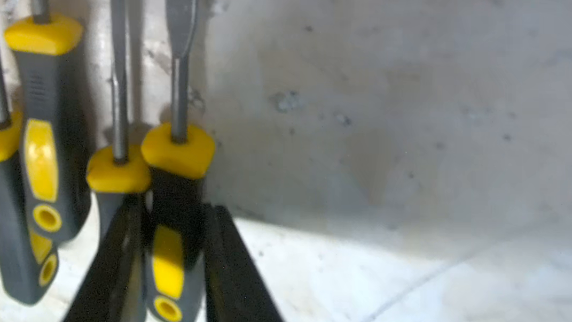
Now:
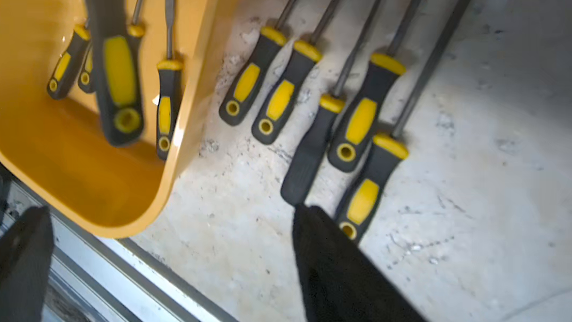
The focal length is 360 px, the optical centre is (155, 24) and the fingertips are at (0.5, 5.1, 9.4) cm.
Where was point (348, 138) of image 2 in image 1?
[39, 196]
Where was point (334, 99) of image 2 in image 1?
out of view
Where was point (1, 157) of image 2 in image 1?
out of view
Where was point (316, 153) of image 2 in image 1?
[16, 231]
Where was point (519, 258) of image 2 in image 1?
[355, 257]
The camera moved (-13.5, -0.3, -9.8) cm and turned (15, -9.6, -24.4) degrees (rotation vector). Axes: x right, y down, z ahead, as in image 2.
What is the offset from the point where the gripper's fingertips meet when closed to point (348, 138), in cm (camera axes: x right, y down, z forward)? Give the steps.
Match in image 1: (39, 196)
Lens distortion: small
Without the rotation = (39, 196) rotated by (-15, 9.6, 24.4) degrees = (3, 251)
Disparity in x = 3 − 348 = -345 px
Pixels from centre = 3 − 155 = -152 px
Depth = (focal length × move right − pixels from centre × move ahead) / disparity = (360 × (-13.5) − (-152) × (-9.8)) / (-345) = (-4860 − 1489.6) / (-345) = -6349.6 / (-345) = 18.4 cm
Right of the camera ≈ 9.8 cm
Down from the camera ≈ 5.5 cm
From the fingertips = (right, down, depth) − fingertips = (9.8, 5.5, 18.4) − (0.5, 5.1, 9.4) = (9.3, 0.4, 9.0) cm
Would the fingertips close on that exact spot? no
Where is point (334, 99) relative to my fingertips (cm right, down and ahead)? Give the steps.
Match in image 1: out of view, so can't triangulate
Estimated depth ≈ 19.4 cm
Right of the camera ≈ 9.6 cm
Down from the camera ≈ 3.8 cm
From the fingertips = (right, down, depth) − fingertips = (9.6, 3.8, 19.4) − (0.5, 5.1, 9.4) = (9.1, -1.3, 10.0) cm
Would the fingertips close on that exact spot? no
